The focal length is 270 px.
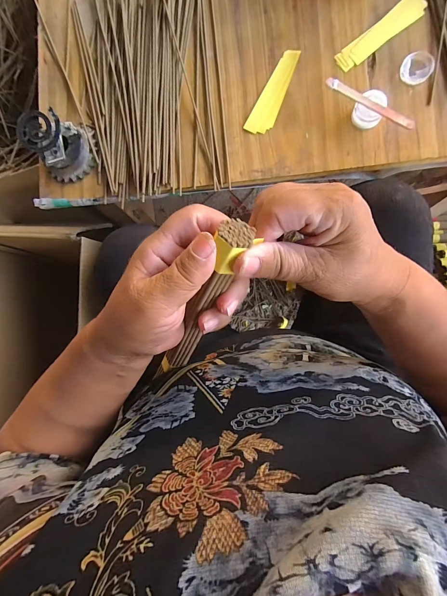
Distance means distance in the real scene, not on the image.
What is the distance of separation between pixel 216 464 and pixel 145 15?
57.9cm

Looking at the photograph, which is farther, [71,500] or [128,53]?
[128,53]

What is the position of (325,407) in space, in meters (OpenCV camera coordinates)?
(0.068, 0.073, 0.185)

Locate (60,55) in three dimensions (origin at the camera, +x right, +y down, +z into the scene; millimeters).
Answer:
(-256, -381, 432)

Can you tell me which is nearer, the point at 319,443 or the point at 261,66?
the point at 319,443

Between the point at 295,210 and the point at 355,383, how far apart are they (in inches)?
5.47

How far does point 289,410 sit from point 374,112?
38.1cm

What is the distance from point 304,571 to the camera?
10.1cm

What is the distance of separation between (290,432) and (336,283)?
0.312ft

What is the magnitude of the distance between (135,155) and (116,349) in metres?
0.336

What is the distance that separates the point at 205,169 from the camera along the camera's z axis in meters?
0.395

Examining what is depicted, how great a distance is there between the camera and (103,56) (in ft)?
1.366

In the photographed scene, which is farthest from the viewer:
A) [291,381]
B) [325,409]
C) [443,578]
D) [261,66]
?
[261,66]

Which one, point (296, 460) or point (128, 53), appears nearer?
point (296, 460)

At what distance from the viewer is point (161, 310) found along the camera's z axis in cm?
15.6

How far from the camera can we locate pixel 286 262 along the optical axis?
158mm

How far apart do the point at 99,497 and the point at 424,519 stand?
0.519 ft

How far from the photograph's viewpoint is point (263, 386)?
0.698 ft

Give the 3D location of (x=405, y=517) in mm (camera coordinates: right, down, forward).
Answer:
(74, 90, 112)

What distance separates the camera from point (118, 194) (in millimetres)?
408

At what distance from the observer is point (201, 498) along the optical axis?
0.137m

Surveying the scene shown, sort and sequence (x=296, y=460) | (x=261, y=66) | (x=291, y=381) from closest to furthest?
(x=296, y=460) → (x=291, y=381) → (x=261, y=66)

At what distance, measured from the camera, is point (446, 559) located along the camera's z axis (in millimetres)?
104
